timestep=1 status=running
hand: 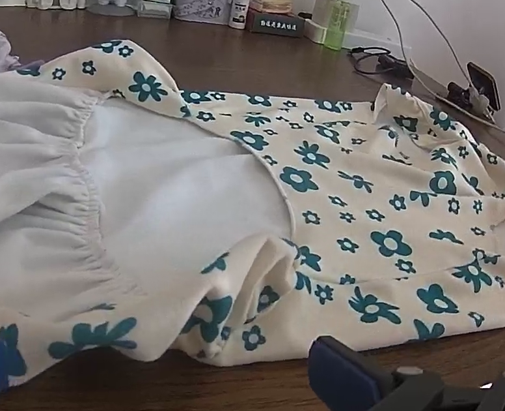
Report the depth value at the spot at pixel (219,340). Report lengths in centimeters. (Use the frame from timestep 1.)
19.8 cm.
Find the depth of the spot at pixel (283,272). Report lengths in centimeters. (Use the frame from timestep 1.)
21.2 cm.
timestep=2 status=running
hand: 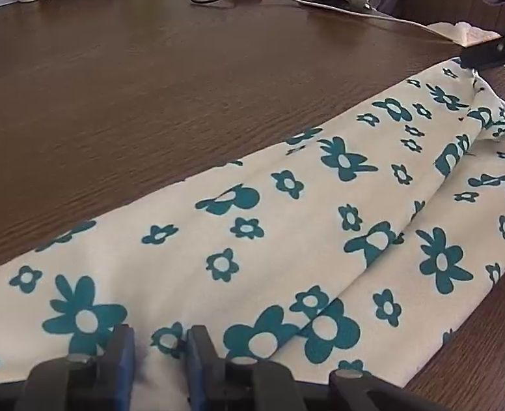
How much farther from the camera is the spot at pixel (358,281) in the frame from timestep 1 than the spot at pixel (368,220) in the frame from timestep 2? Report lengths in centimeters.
6.1 cm.
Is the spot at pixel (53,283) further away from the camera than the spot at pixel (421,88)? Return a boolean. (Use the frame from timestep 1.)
False
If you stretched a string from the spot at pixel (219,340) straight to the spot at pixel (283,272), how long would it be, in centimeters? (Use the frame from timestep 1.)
4.1 cm.
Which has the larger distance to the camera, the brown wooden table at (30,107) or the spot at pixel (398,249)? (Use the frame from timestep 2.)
The brown wooden table at (30,107).
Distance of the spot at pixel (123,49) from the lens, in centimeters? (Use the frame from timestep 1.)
40.6 cm.
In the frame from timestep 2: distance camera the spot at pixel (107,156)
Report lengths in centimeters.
26.9 cm.
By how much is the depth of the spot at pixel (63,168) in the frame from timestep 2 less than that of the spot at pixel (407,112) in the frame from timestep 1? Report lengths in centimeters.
27.4 cm.
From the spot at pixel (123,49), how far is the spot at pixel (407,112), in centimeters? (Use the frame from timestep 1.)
31.7 cm.
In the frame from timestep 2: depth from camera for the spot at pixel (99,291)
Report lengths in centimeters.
16.2 cm.
